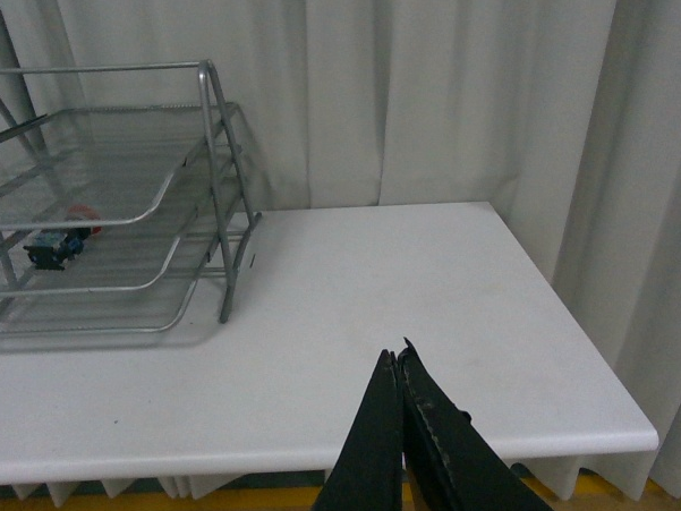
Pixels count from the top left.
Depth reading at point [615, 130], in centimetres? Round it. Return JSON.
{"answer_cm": 69}

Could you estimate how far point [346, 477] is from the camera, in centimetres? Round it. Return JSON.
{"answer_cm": 6}

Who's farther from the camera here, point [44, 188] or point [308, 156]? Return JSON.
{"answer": "point [308, 156]"}

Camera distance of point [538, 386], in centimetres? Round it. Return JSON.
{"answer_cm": 43}

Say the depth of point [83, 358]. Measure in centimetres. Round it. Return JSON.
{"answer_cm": 48}

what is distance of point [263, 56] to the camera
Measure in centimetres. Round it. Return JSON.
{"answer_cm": 63}

